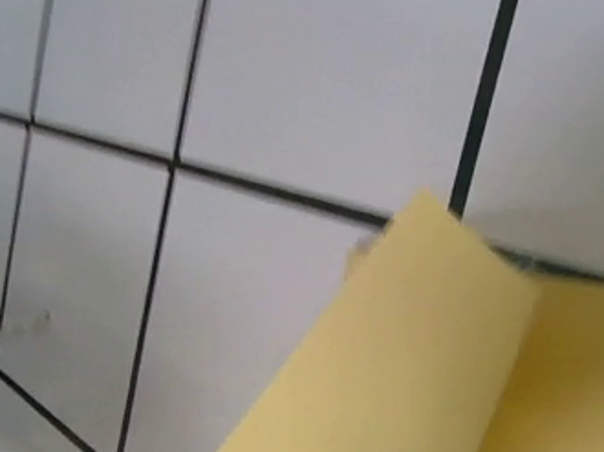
The estimated depth of point (557, 385) from the camera is 13 cm.
Between point (132, 295) and point (361, 139), the nearer to the camera turns out to be point (361, 139).
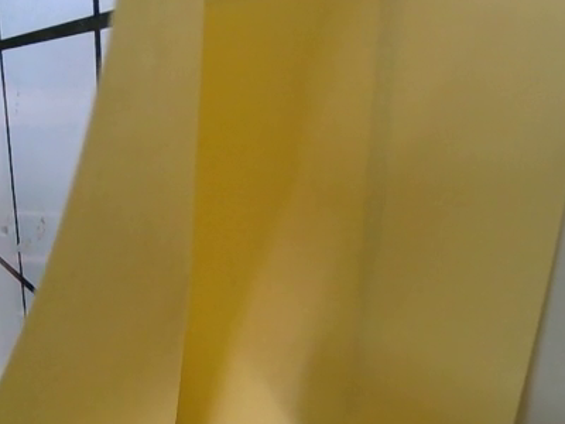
The estimated depth of point (204, 99) from the camera is 11 cm.
